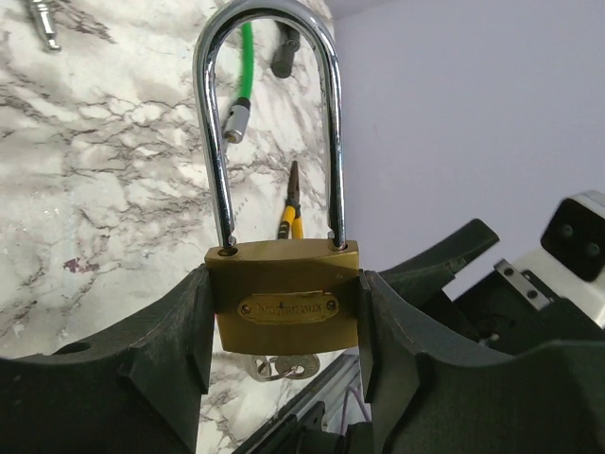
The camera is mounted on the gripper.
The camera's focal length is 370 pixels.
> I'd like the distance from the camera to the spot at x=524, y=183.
67 cm
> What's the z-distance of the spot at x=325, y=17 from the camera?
76 cm
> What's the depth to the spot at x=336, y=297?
14 cm
